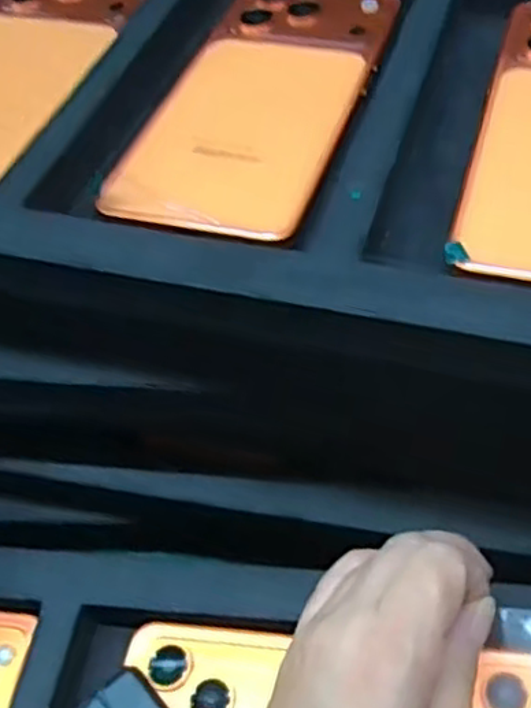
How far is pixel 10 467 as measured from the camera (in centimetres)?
35.2

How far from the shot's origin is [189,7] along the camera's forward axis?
36.0 cm

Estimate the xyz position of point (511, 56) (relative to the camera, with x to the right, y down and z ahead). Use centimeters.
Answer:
(10.0, -12.1, 32.0)

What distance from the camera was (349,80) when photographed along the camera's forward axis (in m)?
0.323

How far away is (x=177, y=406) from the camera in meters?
0.338

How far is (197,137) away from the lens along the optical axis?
31.2 centimetres

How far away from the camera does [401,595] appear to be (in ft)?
0.836

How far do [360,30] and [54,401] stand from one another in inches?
7.87

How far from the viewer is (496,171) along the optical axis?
279 millimetres

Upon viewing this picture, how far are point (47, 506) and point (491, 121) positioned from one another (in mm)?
245

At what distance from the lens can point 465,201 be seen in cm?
27.3

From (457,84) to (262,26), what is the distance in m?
0.091

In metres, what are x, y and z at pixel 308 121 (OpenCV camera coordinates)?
(0.017, -0.089, 0.311)

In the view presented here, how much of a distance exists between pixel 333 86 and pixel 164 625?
22.0 cm

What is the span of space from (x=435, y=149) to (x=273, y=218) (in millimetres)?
75

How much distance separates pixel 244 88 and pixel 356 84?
0.045 meters

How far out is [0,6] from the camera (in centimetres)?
39.2

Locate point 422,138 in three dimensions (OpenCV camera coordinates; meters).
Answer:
(0.061, -0.084, 0.311)
